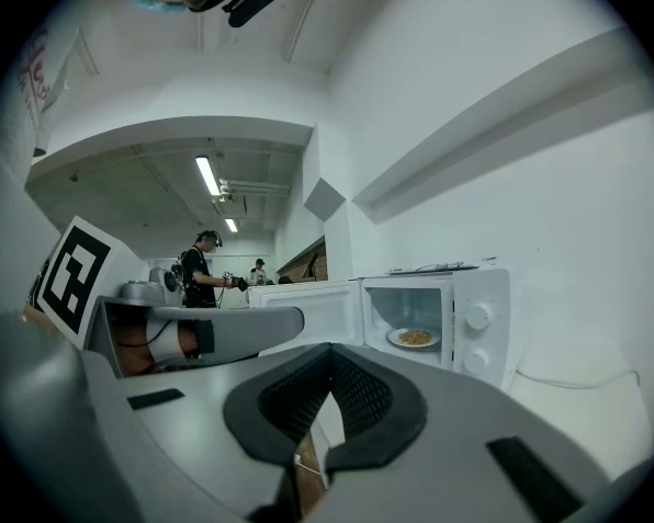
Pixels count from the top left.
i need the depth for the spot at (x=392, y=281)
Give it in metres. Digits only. 0.426
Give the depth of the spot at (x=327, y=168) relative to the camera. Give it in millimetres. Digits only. 951
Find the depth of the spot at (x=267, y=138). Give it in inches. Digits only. 44.1
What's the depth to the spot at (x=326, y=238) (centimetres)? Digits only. 129.1
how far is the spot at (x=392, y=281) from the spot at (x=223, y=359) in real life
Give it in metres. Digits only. 0.420
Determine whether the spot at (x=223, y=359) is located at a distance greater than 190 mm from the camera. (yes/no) no
